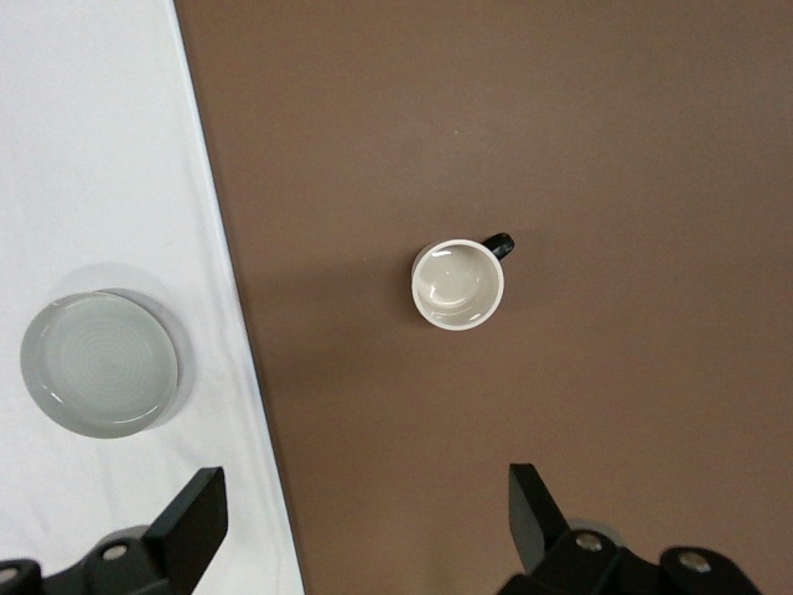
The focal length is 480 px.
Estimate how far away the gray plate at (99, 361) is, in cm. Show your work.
Real size ≈ 19.4 cm
Edges: (28, 392), (172, 338)
Apparent size = √((172 - 28)² + (392 - 338)²) = 154 px
Depth = focal length · real size / apparent size = 480 · 19.4 / 154 = 60.5 cm
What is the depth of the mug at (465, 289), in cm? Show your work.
Real size ≈ 10.2 cm
Edges: (459, 239), (470, 328)
Apparent size = √((470 - 459)² + (328 - 239)²) = 90 px
Depth = focal length · real size / apparent size = 480 · 10.2 / 90 = 54.4 cm
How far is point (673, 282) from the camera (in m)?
0.58
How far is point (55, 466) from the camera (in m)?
0.61
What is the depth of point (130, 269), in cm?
56.2
